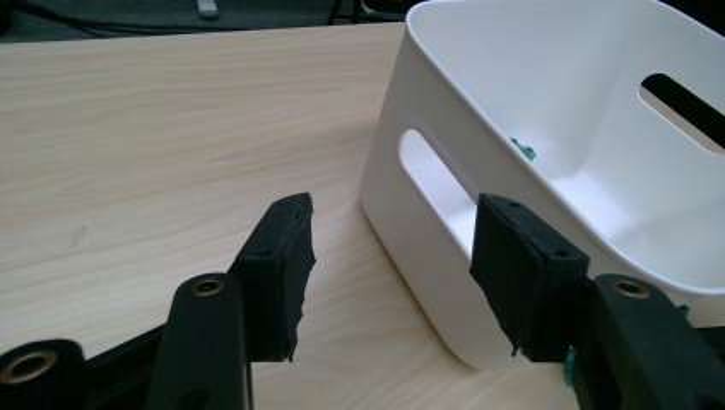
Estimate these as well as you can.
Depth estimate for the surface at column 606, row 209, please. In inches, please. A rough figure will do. Approximately 14 in.
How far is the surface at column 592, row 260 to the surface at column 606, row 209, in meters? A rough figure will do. I'd say 0.27 m.
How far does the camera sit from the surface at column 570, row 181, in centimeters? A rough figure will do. 36 cm or so.
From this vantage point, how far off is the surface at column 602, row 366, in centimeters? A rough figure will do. Its depth is about 6 cm.
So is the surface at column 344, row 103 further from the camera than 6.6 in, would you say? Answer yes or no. yes
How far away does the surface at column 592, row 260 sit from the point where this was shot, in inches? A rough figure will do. It's 5 in away.
